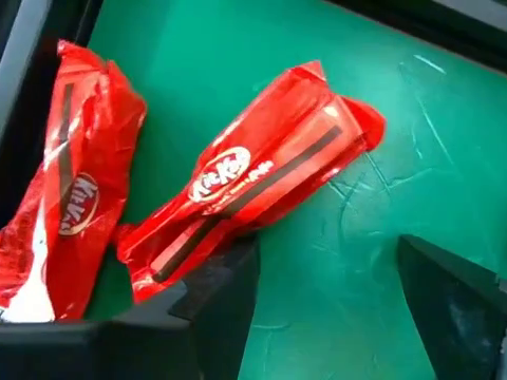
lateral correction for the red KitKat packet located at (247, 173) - left
